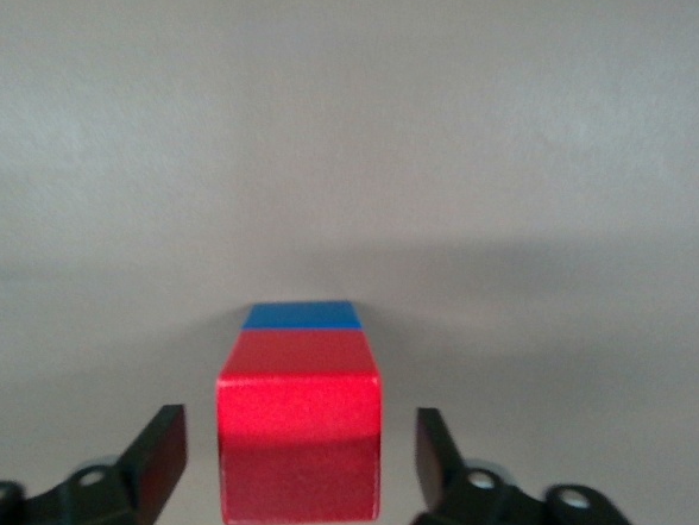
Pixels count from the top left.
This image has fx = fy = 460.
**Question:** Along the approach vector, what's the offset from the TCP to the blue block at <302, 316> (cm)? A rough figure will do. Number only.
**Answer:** 4

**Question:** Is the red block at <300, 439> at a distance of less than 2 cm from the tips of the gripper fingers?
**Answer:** No.

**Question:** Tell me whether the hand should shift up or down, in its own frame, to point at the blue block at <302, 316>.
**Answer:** up

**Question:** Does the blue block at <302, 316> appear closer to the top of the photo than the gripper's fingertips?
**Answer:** Yes.

